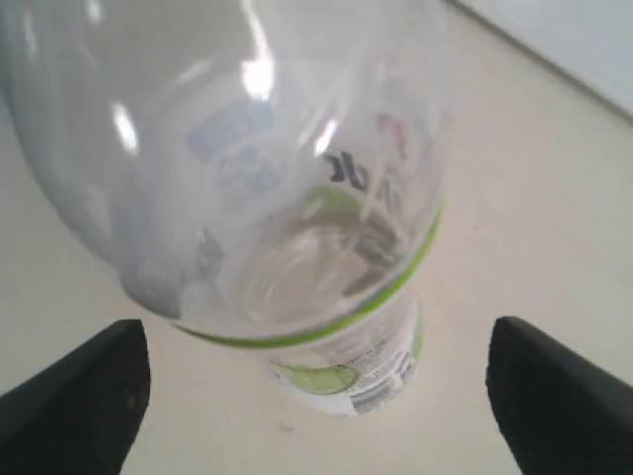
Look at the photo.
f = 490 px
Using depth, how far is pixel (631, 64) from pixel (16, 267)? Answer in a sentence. They're about 14.9 in apart.
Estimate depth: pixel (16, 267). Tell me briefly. Roughly 11.4 in from the viewpoint.
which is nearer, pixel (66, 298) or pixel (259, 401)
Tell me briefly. Pixel (259, 401), it seems.
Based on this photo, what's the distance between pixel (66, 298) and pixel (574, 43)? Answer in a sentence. The distance is about 13.1 in.
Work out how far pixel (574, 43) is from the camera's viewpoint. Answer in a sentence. That's 11.8 in.
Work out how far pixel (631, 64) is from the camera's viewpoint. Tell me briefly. Approximately 11.2 in.
